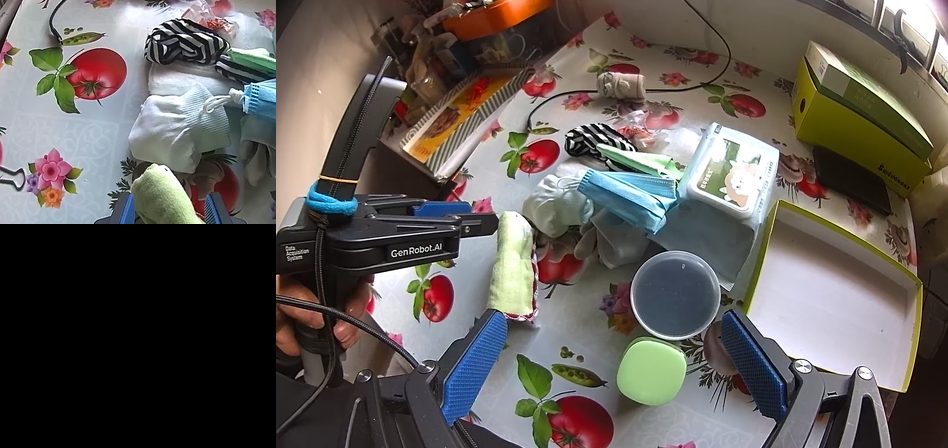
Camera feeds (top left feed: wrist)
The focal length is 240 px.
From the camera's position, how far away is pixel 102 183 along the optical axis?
213 mm

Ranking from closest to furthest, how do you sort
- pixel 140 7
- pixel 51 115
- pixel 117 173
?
1. pixel 117 173
2. pixel 51 115
3. pixel 140 7

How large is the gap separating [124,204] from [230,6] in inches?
12.26

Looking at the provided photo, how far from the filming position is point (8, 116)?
24.3 centimetres

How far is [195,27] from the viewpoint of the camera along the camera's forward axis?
23.9 centimetres

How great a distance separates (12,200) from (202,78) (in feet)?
0.753

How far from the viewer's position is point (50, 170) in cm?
21.9

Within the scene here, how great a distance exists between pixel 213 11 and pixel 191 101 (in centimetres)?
17.3

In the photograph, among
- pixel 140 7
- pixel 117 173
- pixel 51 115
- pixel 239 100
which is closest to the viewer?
pixel 239 100

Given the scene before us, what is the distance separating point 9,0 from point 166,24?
11.71 inches

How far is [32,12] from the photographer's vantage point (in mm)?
286

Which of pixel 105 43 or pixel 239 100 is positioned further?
pixel 105 43

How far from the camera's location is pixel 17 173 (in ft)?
0.715

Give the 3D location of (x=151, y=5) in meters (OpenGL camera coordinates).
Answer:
(0.015, 0.146, -0.302)

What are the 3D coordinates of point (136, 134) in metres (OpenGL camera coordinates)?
(-0.001, -0.019, -0.206)

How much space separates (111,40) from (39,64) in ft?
0.298

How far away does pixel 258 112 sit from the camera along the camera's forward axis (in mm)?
163

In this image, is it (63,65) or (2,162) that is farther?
(63,65)

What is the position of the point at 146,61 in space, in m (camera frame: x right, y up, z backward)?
(0.008, 0.057, -0.264)

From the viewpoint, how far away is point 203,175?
211 millimetres

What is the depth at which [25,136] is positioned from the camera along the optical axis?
0.765ft

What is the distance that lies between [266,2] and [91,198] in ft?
1.225

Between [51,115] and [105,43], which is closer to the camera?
[51,115]
